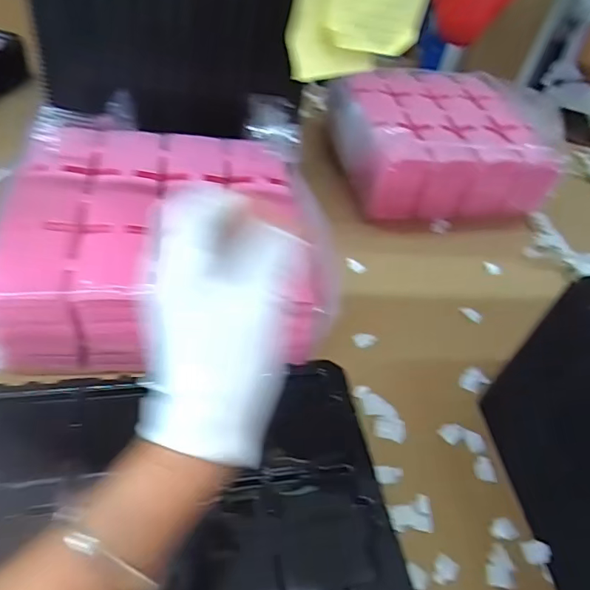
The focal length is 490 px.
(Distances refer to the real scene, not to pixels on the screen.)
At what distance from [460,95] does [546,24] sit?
3.242 feet

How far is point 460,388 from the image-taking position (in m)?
0.589

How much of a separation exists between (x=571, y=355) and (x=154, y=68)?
0.569 meters

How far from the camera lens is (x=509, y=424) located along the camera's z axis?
0.507 m

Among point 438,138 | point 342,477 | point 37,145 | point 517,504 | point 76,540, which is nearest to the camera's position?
point 76,540

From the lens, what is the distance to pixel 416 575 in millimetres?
431

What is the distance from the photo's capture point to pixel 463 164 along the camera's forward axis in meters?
0.686

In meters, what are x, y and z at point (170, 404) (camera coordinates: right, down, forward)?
(-0.060, 0.052, 0.232)

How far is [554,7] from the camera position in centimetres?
143.9

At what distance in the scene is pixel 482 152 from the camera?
696 millimetres

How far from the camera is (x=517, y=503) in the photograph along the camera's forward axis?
19.22 inches

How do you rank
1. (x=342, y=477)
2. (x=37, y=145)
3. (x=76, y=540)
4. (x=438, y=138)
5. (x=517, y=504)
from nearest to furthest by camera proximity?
1. (x=76, y=540)
2. (x=342, y=477)
3. (x=517, y=504)
4. (x=37, y=145)
5. (x=438, y=138)

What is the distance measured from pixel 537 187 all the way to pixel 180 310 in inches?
26.10

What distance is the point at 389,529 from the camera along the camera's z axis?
0.412m

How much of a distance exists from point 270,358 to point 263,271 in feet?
0.141

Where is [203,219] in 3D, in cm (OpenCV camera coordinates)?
(-4.6, -3.8, 24.6)

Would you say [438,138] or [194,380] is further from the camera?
[438,138]

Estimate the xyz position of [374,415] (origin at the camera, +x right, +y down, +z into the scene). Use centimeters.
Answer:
(8.7, 13.2, 53.3)

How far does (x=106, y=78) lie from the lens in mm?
597

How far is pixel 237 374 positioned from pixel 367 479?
0.257m

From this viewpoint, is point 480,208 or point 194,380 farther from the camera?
point 480,208

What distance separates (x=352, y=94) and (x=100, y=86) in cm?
35.8

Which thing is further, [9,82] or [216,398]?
[9,82]
